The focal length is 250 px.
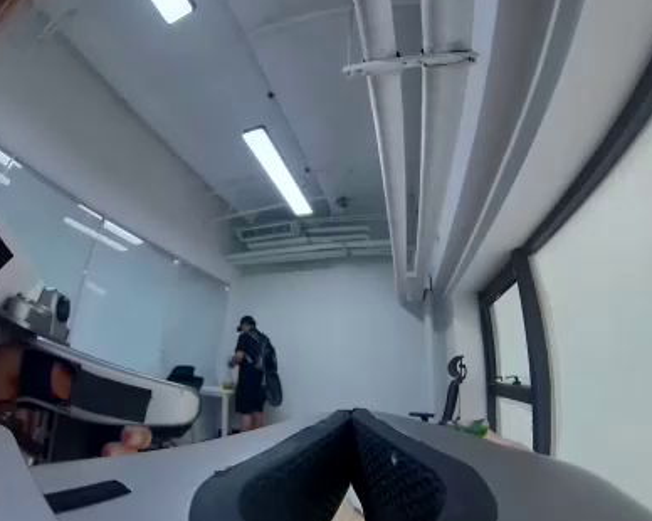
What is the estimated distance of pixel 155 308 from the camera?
2830 millimetres

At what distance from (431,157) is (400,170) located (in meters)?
0.165

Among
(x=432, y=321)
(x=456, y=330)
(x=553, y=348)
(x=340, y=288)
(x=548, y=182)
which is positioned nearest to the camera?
(x=548, y=182)

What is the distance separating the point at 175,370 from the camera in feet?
8.627

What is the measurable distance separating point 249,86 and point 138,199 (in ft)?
5.742

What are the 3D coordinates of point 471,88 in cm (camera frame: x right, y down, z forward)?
(52.6, -66.8, 78.1)

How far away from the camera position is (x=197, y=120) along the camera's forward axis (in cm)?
250.9

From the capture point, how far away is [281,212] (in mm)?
3901

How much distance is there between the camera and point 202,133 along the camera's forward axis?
2.672m

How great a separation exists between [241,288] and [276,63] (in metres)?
3.396

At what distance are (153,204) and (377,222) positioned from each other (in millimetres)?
2924

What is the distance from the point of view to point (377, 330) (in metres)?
3.333

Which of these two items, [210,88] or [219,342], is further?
[219,342]

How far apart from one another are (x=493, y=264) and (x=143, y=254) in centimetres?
360.3

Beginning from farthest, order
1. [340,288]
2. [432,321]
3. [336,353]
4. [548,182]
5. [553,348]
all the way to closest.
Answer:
[340,288], [336,353], [432,321], [553,348], [548,182]

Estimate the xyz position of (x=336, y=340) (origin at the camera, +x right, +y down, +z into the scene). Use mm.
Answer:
(146, 1126, 3449)

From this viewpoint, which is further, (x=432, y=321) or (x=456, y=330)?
(x=432, y=321)

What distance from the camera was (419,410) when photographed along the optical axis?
8.837ft

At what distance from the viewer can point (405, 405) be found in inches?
109.29

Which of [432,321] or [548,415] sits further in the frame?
[432,321]

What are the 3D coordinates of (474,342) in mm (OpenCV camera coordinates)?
(1353, 728, 1997)

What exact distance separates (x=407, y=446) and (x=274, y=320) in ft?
13.096

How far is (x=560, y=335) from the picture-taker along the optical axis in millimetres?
967
